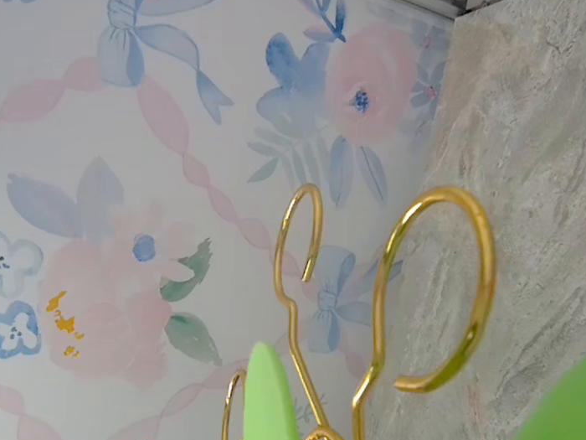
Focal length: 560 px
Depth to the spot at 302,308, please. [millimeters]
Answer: 760 millimeters
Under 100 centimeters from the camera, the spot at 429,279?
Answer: yes
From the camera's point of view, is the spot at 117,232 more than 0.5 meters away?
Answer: yes
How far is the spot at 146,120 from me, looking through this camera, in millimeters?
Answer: 676 millimeters
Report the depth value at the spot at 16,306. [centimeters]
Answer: 63.6 centimeters
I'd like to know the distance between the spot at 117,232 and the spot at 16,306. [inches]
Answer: 5.3 inches
